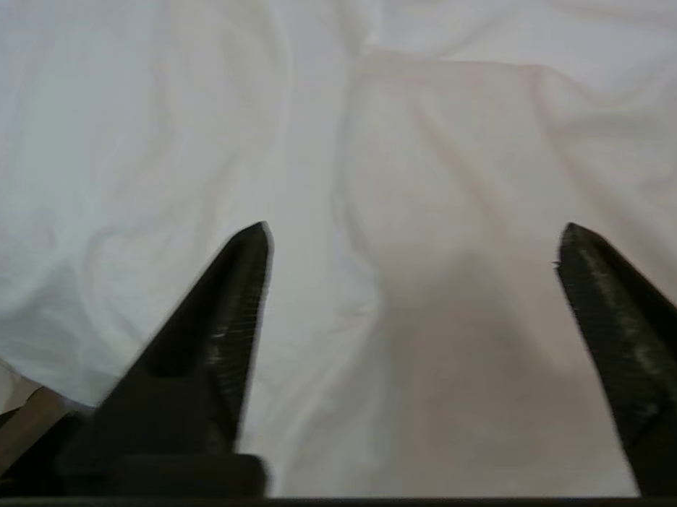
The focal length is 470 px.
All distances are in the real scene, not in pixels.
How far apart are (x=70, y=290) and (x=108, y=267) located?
0.037m

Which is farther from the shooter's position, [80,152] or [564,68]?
[80,152]

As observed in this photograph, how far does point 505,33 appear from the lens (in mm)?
252

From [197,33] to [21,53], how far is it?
165 millimetres

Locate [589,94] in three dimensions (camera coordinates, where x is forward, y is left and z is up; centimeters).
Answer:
(26.5, -15.0, 9.5)

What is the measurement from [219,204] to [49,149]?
0.530ft

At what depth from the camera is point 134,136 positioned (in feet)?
1.272

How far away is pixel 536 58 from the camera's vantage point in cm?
25.6

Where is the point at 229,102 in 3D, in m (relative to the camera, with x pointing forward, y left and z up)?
(0.383, 0.086, 0.121)

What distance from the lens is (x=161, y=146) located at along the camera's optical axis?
0.380 meters

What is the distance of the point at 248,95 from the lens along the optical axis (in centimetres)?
38.0

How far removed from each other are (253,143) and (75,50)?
0.210 m

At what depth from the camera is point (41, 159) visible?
15.62 inches

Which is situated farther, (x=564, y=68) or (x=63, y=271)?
(x=63, y=271)

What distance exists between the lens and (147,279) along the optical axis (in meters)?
0.350

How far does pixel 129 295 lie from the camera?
1.150 feet

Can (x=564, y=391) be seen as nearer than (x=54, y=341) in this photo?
Yes

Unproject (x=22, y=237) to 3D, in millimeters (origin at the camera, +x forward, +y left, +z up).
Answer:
(383, 245, 12)

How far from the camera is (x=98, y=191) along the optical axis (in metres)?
0.376

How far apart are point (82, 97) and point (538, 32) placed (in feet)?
1.195

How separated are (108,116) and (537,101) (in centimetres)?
33.3
